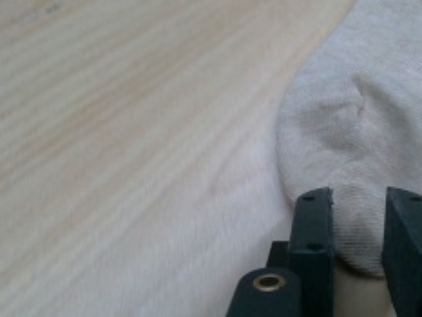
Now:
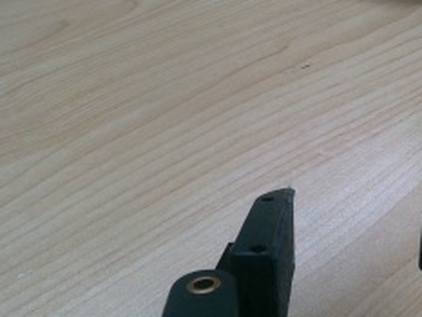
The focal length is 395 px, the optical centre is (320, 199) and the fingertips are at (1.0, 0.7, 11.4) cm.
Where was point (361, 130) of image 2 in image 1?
[123, 92]
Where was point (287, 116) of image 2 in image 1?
[16, 89]
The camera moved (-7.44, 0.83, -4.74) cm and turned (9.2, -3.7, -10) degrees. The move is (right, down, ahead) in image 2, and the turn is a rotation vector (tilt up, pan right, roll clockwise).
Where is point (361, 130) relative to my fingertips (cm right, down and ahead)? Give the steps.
In image 1: (123, 92)
Lens distortion: small
Corrected for the turn = (123, 92) rotated by (-9.2, 3.7, 10) degrees = (175, 131)
Parallax in x = 175 - 361 = -186 px
Pixels from centre = 175 - 320 = -145 px
Depth = (focal length * move right - pixels from centre * move ahead) / parallax = (395 * (-7.44) - (-145) * (-4.74)) / (-186) = (-2938.8 - 687.3) / (-186) = -3626.1 / (-186) = 19.5 cm
Right of the camera = (x - centre x) * depth / focal length = (361 - 320) * 19.5 / 395 = 2.0 cm
Down from the camera = (y - centre y) * depth / focal length = (130 - 199) * 19.5 / 395 = -3.4 cm
Offset = (right, down, depth) - fingertips = (2.0, -3.4, 19.5) - (1.0, 0.7, 11.4) = (1.0, -4.1, 8.1) cm
Would closing now pinch that exact spot? no
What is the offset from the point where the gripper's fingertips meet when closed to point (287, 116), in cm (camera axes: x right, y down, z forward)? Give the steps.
In image 1: (16, 89)
Lens distortion: small
Corrected for the turn = (16, 89) rotated by (-9.2, 3.7, 10) degrees = (81, 114)
Parallax in x = 81 - 287 = -206 px
Pixels from centre = 81 - 320 = -239 px
Depth = (focal length * move right - pixels from centre * move ahead) / parallax = (395 * (-7.44) - (-239) * (-4.74)) / (-206) = (-2938.8 - 1132.86) / (-206) = -4071.66 / (-206) = 19.8 cm
Right of the camera = (x - centre x) * depth / focal length = (287 - 320) * 19.8 / 395 = -1.7 cm
Down from the camera = (y - centre y) * depth / focal length = (116 - 199) * 19.8 / 395 = -4.2 cm
Offset = (right, down, depth) - fingertips = (-1.7, -4.2, 19.8) - (1.0, 0.7, 11.4) = (-2.7, -4.9, 8.4) cm
Would closing now pinch that exact spot? no
